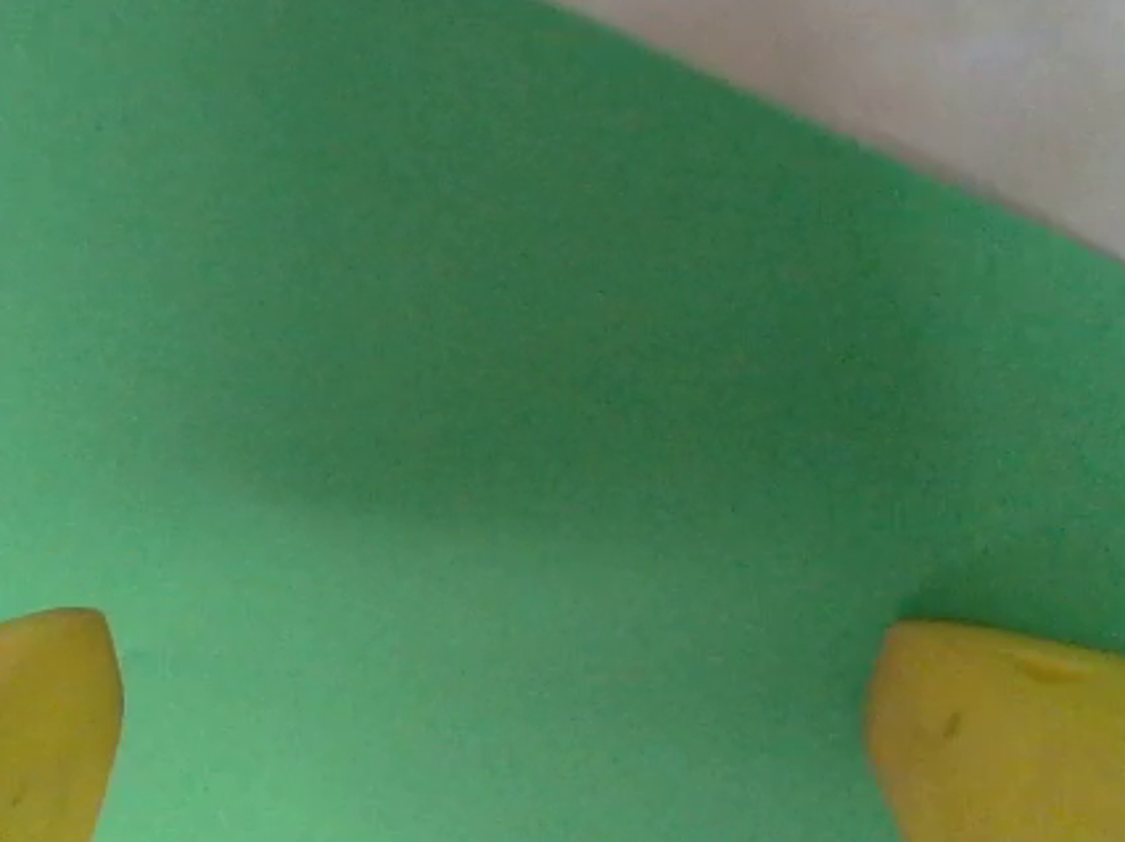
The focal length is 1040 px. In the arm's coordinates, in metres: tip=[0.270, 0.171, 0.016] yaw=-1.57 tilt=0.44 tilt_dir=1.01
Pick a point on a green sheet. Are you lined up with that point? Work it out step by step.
Green sheet: pixel (497, 405)
Where the gripper would land: (553, 620)
Gap right in the picture ≈ -0.005 m
Gap up in the picture ≈ 0.021 m
Picture right, in the arm's axes = (cos(yaw), sin(yaw)) = (cos(-1.57), sin(-1.57)) = (0.001, -1.000)
Picture up, in the arm's axes = (-sin(yaw), cos(yaw)) = (1.000, 0.001)
Move = gap right · picture right + gap up · picture up = -0.005 · (0.001, -1.000) + 0.021 · (1.000, 0.001) = (0.021, 0.005) m
Target = tip + move = (0.270, 0.171) + (0.021, 0.005) = (0.291, 0.176) m
Distance to move = √(0.021² + 0.005²) = 0.022 m
Lined up (within 0.02 m)? 0.022 ≥ 0.02, so no
